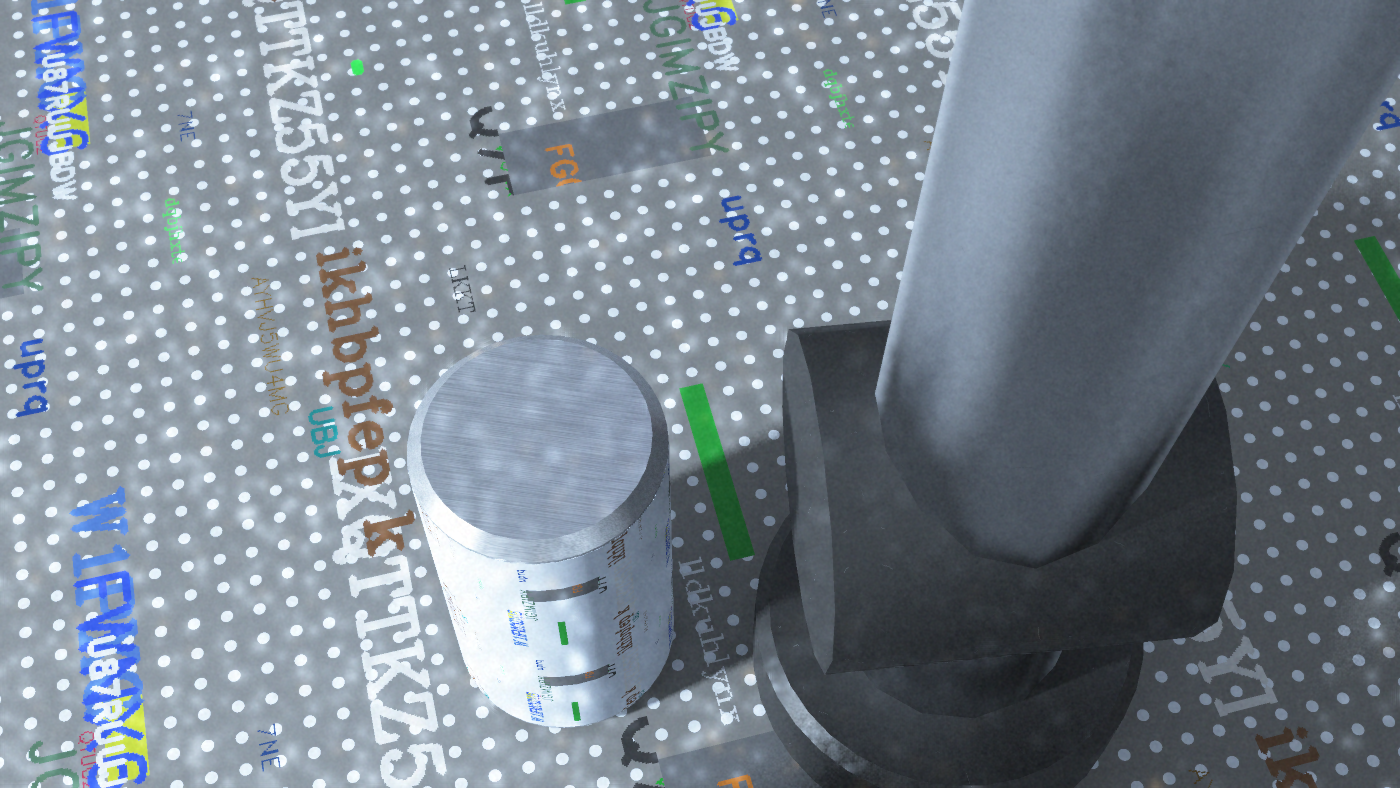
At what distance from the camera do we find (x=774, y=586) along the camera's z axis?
50.0 centimetres

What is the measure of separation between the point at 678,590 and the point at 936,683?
0.106 meters

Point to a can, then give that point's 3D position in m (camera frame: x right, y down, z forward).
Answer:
(549, 524), at (-0.037, 0.032, 0.413)

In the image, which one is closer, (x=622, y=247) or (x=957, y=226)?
(x=957, y=226)

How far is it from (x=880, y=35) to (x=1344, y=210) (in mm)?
184

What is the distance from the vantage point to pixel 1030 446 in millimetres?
335

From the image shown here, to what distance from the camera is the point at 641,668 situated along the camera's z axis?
49.7 centimetres

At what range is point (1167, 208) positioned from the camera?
258mm

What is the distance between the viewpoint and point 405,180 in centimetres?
62.2

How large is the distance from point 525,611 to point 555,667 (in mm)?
37

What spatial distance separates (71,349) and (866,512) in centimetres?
32.5

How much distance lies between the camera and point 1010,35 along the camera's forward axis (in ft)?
0.820

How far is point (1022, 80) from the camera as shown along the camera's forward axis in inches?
9.97

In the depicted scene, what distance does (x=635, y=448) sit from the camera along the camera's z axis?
0.424m

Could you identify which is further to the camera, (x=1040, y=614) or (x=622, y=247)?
(x=622, y=247)

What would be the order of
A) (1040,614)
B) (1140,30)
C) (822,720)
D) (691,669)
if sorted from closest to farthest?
(1140,30), (1040,614), (822,720), (691,669)

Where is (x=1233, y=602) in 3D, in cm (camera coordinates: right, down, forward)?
(16.8, 6.6, 53.6)

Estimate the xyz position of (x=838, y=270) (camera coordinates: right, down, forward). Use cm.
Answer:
(4.9, -4.4, 60.2)
